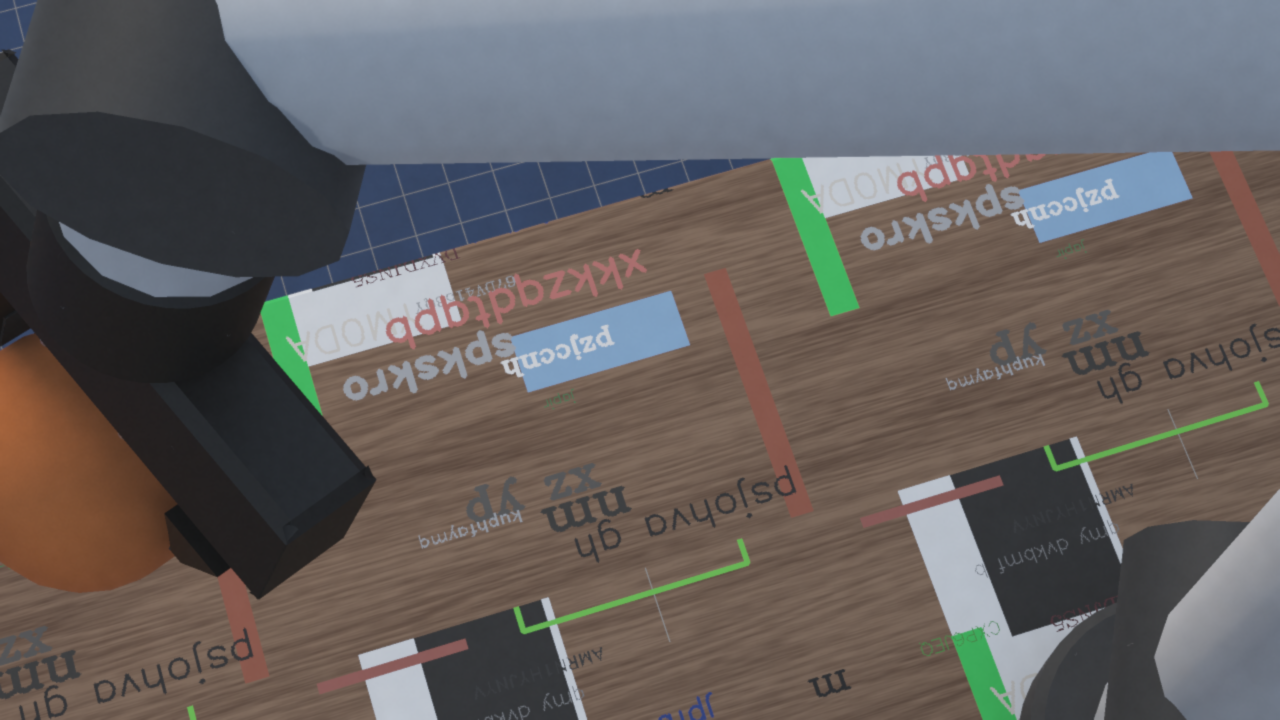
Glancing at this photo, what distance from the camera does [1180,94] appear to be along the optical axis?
352 mm

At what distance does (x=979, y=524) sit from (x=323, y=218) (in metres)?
0.413

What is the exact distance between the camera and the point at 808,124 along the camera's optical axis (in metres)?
0.395

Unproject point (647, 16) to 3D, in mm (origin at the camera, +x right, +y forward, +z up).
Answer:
(1, 397, 59)

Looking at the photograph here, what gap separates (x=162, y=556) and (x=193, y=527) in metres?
0.051

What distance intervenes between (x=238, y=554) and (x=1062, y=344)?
1.211ft

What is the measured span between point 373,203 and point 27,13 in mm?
311

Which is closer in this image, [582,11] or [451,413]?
[582,11]

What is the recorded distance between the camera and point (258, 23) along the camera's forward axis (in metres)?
0.451

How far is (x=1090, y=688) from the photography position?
777 millimetres

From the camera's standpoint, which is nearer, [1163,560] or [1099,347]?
[1163,560]

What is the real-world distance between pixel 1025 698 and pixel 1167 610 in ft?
0.407

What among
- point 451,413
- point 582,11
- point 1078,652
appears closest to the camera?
point 582,11

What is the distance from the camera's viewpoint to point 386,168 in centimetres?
170.3

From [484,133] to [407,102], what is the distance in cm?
1.6

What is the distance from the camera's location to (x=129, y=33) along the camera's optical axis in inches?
17.90

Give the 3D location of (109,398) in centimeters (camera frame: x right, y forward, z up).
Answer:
(-14.2, 61.4, -1.0)

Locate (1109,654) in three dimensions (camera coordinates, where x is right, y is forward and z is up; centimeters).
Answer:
(15.9, 78.1, -10.0)

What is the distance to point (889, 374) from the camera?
33.64 inches

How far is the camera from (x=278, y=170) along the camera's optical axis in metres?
0.458

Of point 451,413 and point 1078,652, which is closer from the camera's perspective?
point 1078,652

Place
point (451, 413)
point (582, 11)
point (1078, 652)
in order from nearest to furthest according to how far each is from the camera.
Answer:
point (582, 11), point (1078, 652), point (451, 413)

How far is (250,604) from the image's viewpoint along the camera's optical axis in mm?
819
